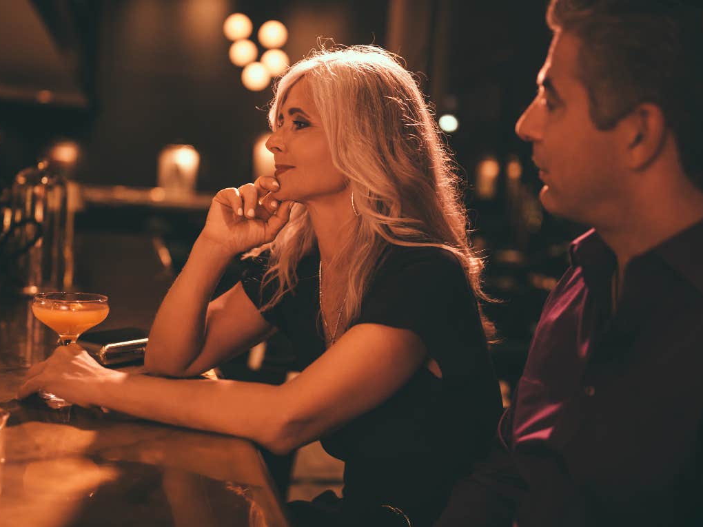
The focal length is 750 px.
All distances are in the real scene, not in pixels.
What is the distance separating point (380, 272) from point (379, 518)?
46 centimetres

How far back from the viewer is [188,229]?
8.10 meters

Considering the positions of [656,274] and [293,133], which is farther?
[293,133]

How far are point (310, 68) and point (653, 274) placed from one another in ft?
2.99

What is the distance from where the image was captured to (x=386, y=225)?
5.22 ft

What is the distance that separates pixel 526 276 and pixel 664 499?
4.91 m

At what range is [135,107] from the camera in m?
8.80

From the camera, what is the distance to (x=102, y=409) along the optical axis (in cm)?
125

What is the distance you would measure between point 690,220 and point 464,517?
63 centimetres

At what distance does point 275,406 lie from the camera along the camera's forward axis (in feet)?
3.95

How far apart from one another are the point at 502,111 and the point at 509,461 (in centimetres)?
747

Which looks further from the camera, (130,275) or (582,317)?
(130,275)

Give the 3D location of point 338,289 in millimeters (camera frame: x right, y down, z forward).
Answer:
(-29, 58, 1669)

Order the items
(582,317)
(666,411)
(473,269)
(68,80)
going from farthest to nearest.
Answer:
(68,80)
(473,269)
(582,317)
(666,411)

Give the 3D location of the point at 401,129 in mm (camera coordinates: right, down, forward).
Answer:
(109, -294, 1664)

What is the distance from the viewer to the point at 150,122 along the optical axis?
8817 millimetres

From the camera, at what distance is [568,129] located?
1150 millimetres

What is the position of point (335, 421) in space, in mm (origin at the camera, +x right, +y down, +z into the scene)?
(-26, 262, 1254)

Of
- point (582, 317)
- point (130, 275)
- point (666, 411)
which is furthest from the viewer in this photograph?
point (130, 275)

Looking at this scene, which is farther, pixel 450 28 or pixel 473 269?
pixel 450 28

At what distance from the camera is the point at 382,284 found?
1.42 m

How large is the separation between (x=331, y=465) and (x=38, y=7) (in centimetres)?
272

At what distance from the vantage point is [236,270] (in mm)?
3503
